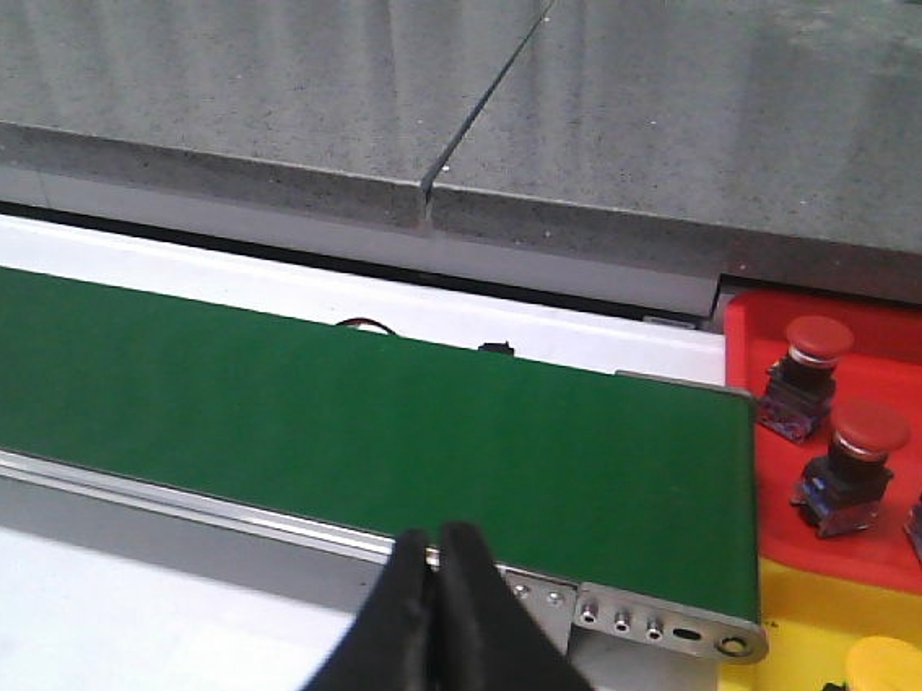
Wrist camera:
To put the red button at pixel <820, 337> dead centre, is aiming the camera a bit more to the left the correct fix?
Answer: no
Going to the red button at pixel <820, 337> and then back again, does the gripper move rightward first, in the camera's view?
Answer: yes
